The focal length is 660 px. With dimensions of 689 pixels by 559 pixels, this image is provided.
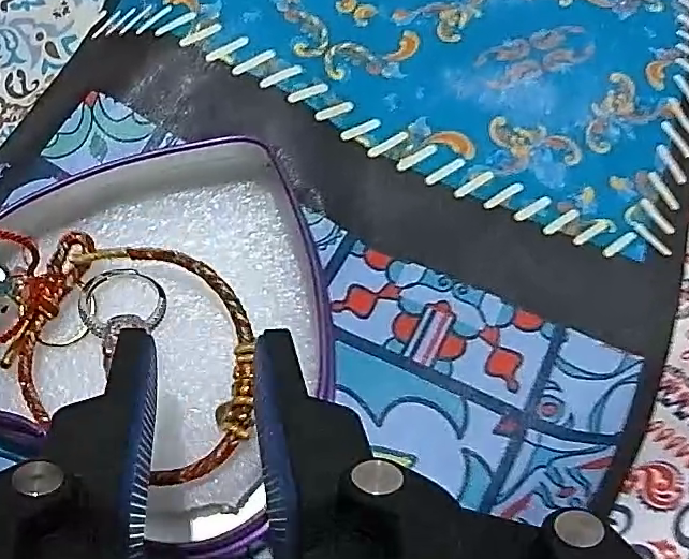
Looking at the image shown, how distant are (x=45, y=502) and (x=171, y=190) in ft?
0.341

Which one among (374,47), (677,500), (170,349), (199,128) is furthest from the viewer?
(374,47)

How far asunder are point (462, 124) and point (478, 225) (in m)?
0.037

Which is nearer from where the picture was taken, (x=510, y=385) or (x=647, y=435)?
(x=647, y=435)

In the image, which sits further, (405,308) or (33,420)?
(405,308)

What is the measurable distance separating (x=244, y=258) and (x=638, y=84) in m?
0.154

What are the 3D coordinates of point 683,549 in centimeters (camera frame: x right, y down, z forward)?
(7.4, 5.7, 11.9)

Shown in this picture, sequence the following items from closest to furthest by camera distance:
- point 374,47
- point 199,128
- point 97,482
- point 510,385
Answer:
point 97,482 < point 510,385 < point 199,128 < point 374,47

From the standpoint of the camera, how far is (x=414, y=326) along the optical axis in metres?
0.181

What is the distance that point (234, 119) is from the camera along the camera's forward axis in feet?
0.649

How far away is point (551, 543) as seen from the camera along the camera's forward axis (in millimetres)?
75

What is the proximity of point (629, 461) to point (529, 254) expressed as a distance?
7.0 cm

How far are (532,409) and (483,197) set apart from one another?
0.219 feet

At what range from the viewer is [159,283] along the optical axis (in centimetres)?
15.6

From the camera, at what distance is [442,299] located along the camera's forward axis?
0.185 m

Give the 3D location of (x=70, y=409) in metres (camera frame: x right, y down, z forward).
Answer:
(-0.041, 0.021, 0.095)

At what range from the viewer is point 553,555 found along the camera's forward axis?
7.4 centimetres

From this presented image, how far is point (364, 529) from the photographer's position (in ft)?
0.266

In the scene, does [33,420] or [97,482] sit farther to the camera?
[33,420]

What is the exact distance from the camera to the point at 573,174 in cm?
20.4

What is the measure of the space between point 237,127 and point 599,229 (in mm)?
117

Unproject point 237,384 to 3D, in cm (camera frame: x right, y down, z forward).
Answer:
(-2.3, 2.3, 14.3)

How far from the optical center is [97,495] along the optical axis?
0.262ft
